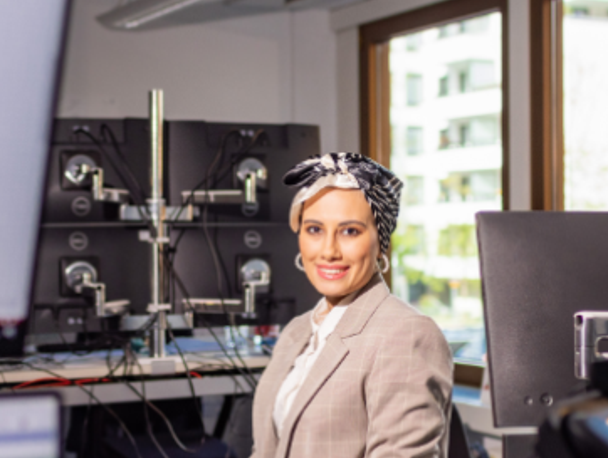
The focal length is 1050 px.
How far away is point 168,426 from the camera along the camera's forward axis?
3.81 metres

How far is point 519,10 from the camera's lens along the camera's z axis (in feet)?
15.7

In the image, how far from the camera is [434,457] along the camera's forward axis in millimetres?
1674

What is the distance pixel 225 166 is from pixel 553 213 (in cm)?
204

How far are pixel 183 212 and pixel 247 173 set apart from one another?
272 millimetres

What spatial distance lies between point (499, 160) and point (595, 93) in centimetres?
60

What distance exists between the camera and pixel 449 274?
5.30 m

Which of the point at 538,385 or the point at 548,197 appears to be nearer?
the point at 538,385

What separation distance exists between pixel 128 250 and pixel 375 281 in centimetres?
169

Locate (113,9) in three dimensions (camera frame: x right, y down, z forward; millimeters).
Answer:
(-1053, -1215, 5780)

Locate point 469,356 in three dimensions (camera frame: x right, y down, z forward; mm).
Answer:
(791, 611, 5023)

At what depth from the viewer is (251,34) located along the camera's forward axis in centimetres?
619

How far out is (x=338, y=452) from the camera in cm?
171

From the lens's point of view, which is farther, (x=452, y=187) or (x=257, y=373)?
(x=452, y=187)

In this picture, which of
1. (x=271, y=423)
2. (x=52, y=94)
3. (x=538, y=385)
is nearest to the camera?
(x=52, y=94)

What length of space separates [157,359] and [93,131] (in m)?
0.77

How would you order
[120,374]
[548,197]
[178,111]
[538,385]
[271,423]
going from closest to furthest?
1. [538,385]
2. [271,423]
3. [120,374]
4. [548,197]
5. [178,111]

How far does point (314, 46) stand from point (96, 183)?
3.10 metres

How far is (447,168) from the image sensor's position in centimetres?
539

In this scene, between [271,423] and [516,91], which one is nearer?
[271,423]

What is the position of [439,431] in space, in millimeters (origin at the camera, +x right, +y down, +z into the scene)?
(220, 330, 1703)

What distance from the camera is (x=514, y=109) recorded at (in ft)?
15.9

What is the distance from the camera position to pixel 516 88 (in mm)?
4848
